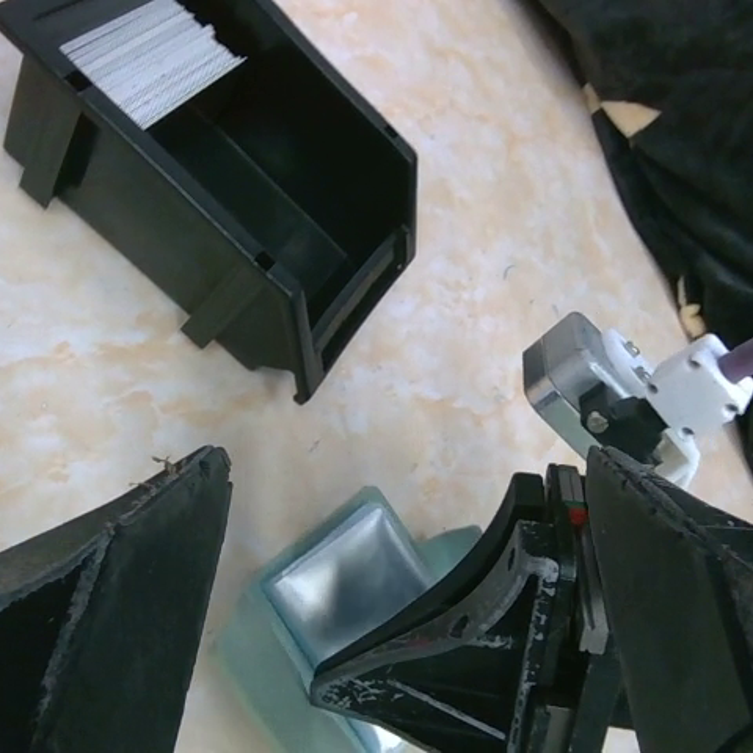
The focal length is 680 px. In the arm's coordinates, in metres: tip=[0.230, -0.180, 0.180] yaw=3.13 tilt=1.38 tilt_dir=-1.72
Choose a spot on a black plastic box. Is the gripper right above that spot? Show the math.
Black plastic box: at (250, 196)
Where the gripper would land: (167, 578)
Error right in the image ≈ 0.011 m
Error up in the image ≈ 0.198 m
Image right, in the arm's axes = (cos(yaw), sin(yaw)) = (cos(3.13), sin(3.13)) = (-1.000, 0.012)
Image up, in the arm's axes = (-sin(yaw), cos(yaw)) = (-0.012, -1.000)
Move = error right * image right + error up * image up = 0.011 * (-1.000, 0.012) + 0.198 * (-0.012, -1.000) = (-0.013, -0.198) m
New position = tip + move = (0.230, -0.180) + (-0.013, -0.198) = (0.217, -0.378) m
Length of the move = sqrt((-0.013)^2 + (-0.198)^2) = 0.198 m
Lined up (within 0.02 m)? 0.198 >= 0.02, so no
